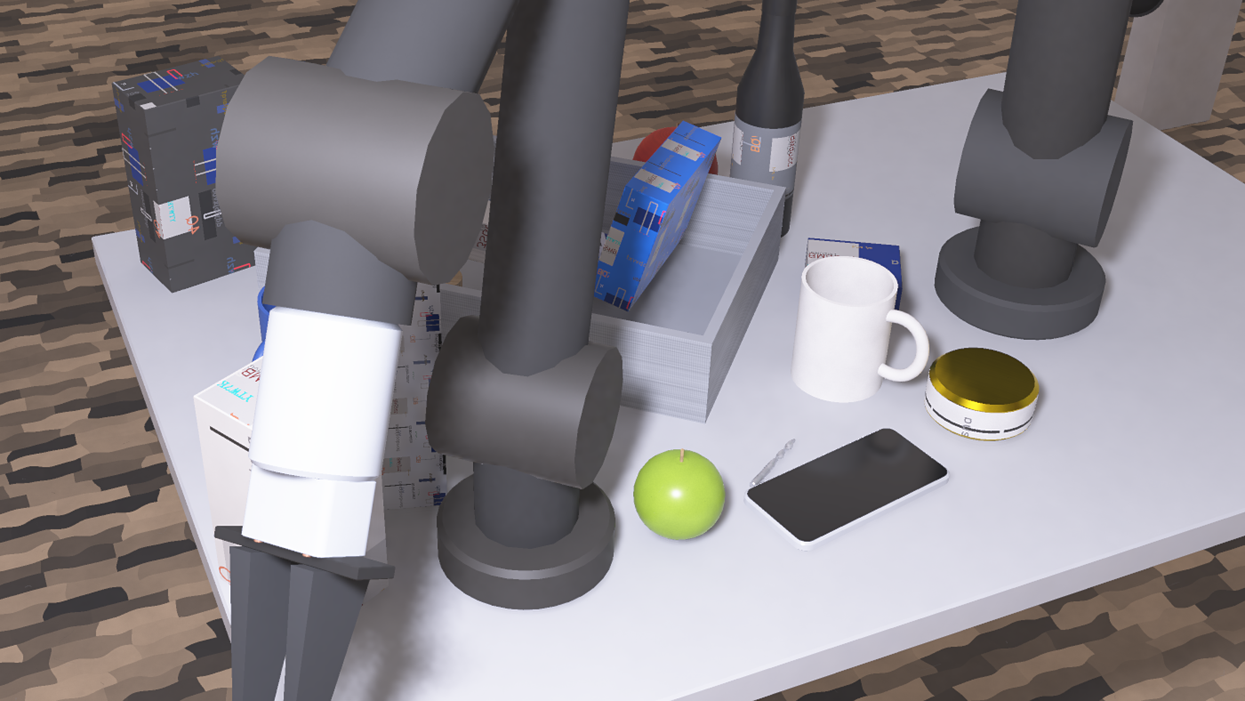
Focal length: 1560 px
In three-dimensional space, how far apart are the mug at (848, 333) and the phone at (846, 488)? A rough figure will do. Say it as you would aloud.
Thirteen centimetres
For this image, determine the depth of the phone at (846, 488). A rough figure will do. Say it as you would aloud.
One hundred fourteen centimetres
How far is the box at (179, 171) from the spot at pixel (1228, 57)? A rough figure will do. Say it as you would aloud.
Two hundred seventy-eight centimetres
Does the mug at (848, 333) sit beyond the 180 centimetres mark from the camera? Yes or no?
No
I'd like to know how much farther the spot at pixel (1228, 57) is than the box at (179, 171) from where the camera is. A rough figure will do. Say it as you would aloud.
Two hundred fifteen centimetres
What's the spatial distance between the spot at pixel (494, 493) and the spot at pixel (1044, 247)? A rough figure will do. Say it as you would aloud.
Fifty-five centimetres
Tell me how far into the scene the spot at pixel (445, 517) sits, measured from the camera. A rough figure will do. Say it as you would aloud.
One hundred six centimetres
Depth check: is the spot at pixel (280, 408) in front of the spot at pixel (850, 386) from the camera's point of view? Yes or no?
Yes
